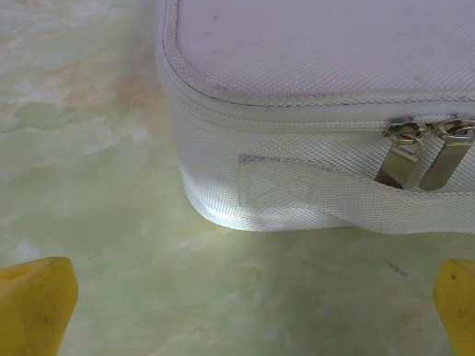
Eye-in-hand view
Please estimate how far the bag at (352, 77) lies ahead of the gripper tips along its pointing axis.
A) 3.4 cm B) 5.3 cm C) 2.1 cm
B
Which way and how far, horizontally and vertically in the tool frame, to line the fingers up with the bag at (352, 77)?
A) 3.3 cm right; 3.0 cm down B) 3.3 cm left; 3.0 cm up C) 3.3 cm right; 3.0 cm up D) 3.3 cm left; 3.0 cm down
C
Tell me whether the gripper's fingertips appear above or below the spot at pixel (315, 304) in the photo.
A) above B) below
A
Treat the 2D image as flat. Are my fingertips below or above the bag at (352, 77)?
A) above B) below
B
